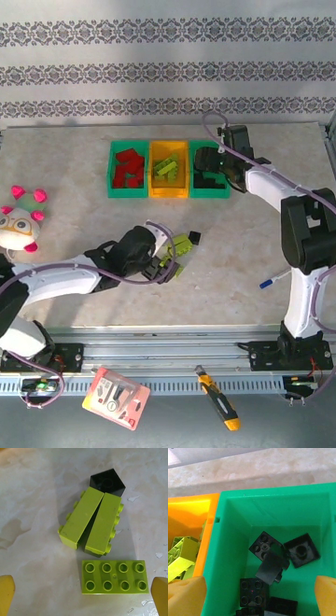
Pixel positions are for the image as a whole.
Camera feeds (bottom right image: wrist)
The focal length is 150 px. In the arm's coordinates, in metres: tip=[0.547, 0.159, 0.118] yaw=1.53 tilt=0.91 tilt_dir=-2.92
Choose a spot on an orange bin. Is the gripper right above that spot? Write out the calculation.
Orange bin: pixel (174, 519)
Going straight down, the gripper lands at: (285, 588)
Error right in the image ≈ -0.156 m
Error up in the image ≈ 0.099 m
Image right, in the arm's axes = (cos(yaw), sin(yaw)) = (cos(1.53), sin(1.53)) = (0.041, 0.999)
Image up, in the arm's axes = (-sin(yaw), cos(yaw)) = (-0.999, 0.041)
Move = error right × image right + error up × image up = -0.156 × (0.041, 0.999) + 0.099 × (-0.999, 0.041) = (-0.105, -0.152) m
Target = tip + move = (0.547, 0.159) + (-0.105, -0.152) = (0.442, 0.007) m
Distance to move = √((-0.105)² + (-0.152)²) = 0.185 m
Lined up (within 0.02 m)? 0.185 ≥ 0.02, so no
